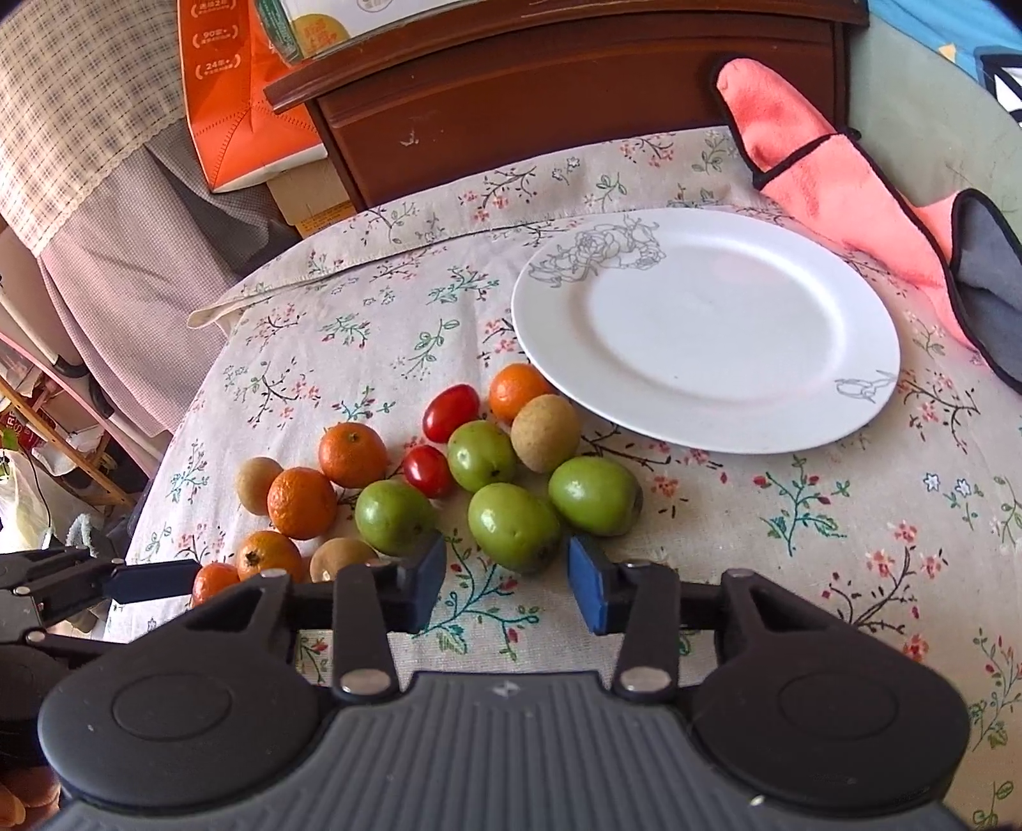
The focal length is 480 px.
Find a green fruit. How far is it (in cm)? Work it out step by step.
Location: (514, 527)
Endpoints: (472, 496), (552, 555)
Span in pixels = √((552 - 472)² + (555 - 496)²) = 99 px
Physical span ≈ 3.5 cm
Depth = focal length × physical span / span in pixels = 480 × 3.5 / 99 = 17.0 cm
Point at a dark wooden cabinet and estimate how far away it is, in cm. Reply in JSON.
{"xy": [575, 96], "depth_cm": 29.4}
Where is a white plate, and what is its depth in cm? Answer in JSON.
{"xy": [702, 332], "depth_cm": 21.5}
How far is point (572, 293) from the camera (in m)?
0.243
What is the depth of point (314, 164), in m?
0.447
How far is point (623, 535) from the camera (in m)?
0.166
